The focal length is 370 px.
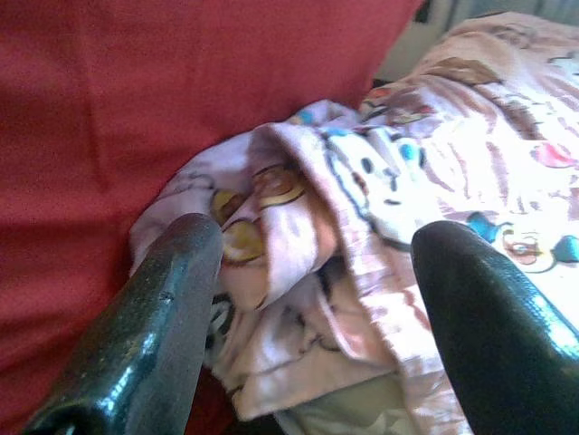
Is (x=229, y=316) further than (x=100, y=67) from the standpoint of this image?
Yes

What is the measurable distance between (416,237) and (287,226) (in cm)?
25.1

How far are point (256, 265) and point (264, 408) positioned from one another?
0.148m

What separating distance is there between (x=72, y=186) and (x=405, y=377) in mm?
337

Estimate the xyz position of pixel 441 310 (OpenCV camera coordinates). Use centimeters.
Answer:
(3.7, 2.2, 8.7)

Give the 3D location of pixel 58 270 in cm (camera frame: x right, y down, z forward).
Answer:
(-21.4, 4.9, 33.6)

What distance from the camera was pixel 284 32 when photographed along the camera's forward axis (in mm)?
388

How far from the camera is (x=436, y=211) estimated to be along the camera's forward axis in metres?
0.453

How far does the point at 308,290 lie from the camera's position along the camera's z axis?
37.2 cm

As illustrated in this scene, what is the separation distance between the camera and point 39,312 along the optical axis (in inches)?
13.23

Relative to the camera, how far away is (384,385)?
0.355 meters

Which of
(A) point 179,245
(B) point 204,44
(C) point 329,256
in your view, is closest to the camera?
(A) point 179,245

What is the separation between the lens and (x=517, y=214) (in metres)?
0.477

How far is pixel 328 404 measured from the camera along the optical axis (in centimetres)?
38.3

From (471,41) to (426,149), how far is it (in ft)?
2.423

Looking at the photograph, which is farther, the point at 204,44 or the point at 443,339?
the point at 204,44

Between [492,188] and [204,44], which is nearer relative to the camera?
[204,44]

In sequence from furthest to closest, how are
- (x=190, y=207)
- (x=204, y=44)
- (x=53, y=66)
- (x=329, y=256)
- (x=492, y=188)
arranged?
(x=492, y=188) → (x=190, y=207) → (x=329, y=256) → (x=204, y=44) → (x=53, y=66)

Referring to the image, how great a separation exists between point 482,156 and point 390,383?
0.369 meters

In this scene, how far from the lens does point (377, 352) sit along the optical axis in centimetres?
35.0

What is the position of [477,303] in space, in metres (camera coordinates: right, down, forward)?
(0.038, 0.017, 0.072)

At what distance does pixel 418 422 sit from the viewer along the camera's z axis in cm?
33.4

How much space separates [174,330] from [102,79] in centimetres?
24.2
